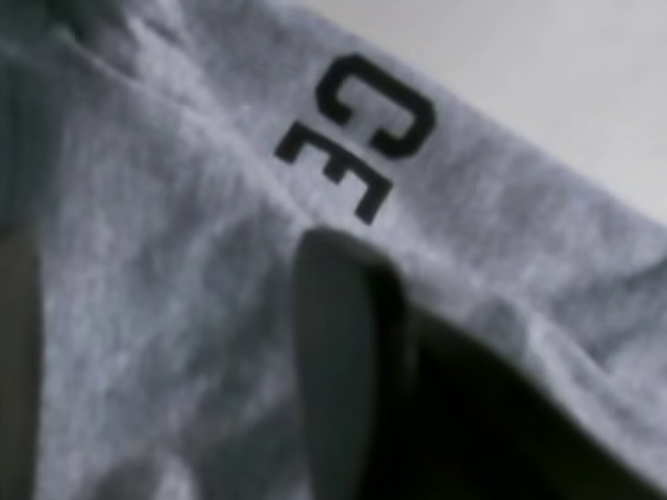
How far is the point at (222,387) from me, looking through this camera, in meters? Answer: 0.211 m.
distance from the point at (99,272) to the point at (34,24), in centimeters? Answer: 7.9 cm.
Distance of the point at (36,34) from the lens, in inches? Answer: 8.5 in.
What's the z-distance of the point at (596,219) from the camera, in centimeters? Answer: 24.9 cm.
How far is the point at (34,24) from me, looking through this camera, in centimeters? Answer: 22.0 cm.
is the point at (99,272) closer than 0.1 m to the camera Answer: No.
